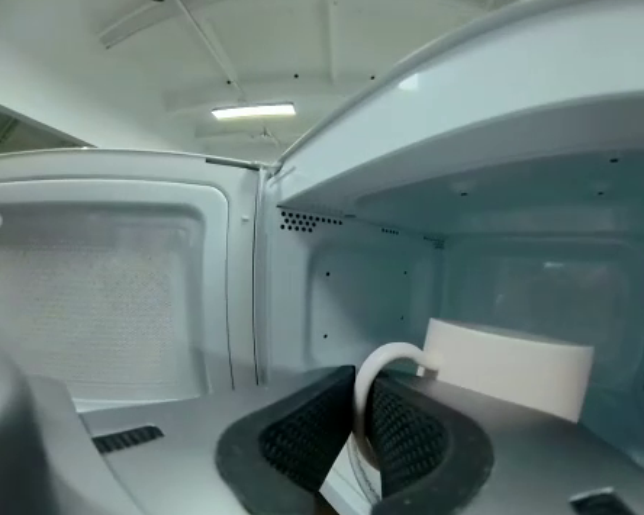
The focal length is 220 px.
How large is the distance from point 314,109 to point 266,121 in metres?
0.894

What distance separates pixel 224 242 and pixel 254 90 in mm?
3834

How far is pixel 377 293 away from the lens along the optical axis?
9.37 inches

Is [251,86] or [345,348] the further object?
[251,86]

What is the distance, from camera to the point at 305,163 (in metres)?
0.130

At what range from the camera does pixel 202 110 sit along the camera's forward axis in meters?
3.188

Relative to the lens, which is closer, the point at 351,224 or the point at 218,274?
the point at 218,274

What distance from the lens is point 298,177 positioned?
5.45 inches

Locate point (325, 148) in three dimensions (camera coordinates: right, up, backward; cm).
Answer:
(0.1, 5.8, -11.1)

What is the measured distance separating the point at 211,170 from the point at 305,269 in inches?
4.18

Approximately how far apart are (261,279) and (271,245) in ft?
0.089

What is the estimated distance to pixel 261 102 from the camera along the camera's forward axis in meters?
2.915

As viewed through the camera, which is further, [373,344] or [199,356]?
[373,344]

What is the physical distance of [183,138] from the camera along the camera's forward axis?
3703 mm

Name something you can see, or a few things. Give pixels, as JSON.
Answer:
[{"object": "white cup", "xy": [506, 363]}]

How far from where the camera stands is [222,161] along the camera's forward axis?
6.25 inches

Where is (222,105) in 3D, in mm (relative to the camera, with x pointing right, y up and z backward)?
(-1644, 2369, -3047)

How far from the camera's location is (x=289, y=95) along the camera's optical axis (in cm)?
282.0
